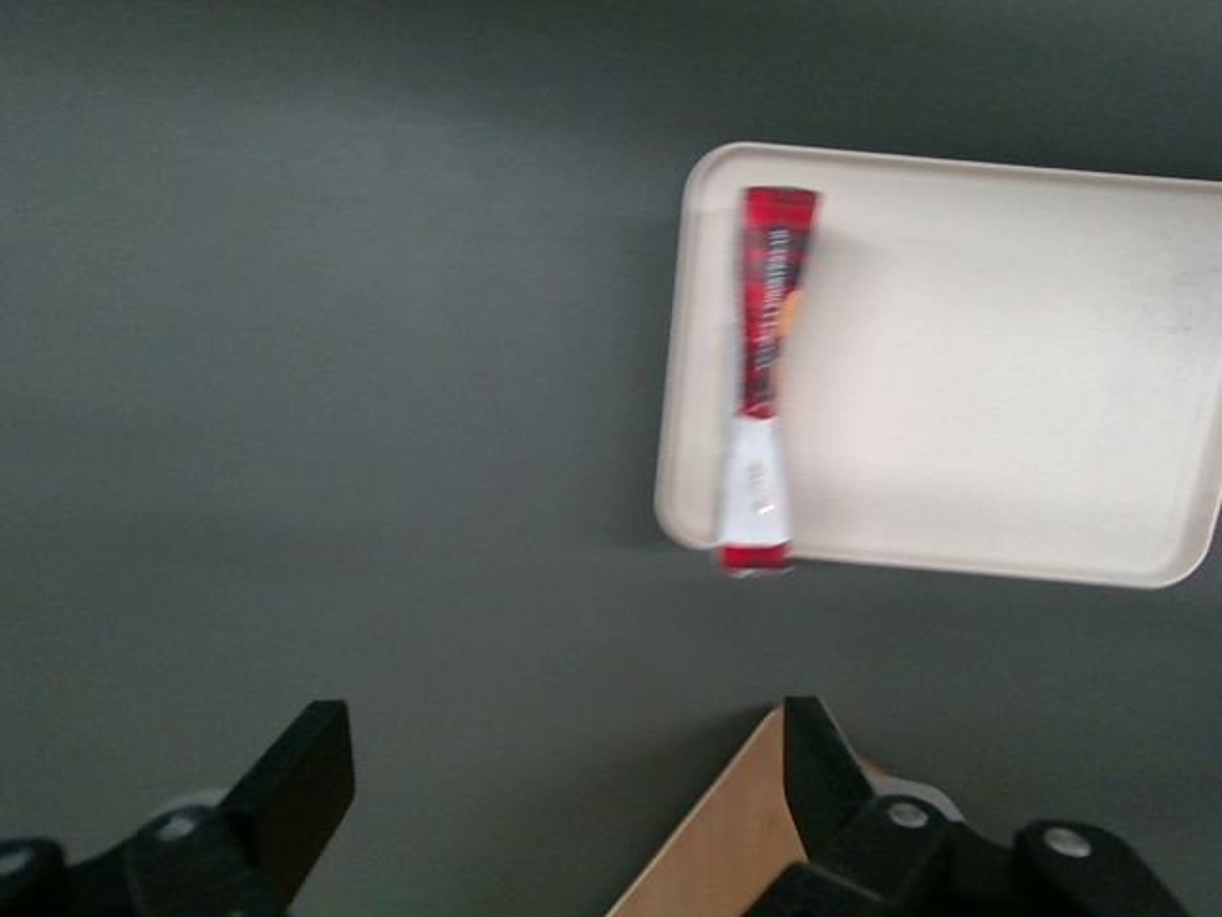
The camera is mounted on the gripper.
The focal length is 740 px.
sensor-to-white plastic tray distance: 48.8 cm
